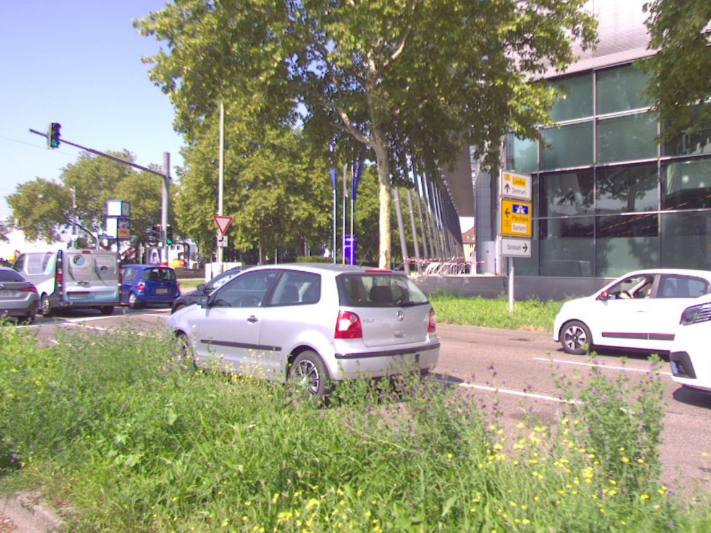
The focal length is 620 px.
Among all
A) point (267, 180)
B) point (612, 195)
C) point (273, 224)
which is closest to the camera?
point (612, 195)

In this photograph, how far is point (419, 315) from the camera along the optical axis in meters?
6.57

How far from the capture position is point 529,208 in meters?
16.6

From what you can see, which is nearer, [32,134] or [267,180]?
[32,134]

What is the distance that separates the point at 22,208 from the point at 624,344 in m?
86.7

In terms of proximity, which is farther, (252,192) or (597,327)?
(252,192)

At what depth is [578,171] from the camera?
2433cm

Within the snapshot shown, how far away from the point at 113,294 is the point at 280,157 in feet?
119

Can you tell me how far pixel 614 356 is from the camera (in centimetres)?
1086

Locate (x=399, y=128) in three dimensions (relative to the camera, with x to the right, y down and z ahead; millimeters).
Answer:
(1643, -4887, 22262)

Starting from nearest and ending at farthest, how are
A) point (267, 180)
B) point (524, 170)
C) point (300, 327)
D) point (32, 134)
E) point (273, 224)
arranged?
point (300, 327) → point (524, 170) → point (32, 134) → point (267, 180) → point (273, 224)

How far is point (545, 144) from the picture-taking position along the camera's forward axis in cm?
1796

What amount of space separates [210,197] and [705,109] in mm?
42095

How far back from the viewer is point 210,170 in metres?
48.9

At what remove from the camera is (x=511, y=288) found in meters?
26.7

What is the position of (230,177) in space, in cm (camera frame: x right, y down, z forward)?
(-961, -679, 4980)

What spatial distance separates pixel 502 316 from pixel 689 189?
1777 centimetres

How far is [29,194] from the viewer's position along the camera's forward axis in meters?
82.3

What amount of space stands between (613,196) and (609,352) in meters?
19.9

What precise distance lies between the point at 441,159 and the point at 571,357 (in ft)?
43.3

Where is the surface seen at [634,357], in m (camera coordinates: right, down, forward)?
(5.05, 1.62, 10.65)

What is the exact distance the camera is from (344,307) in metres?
5.93
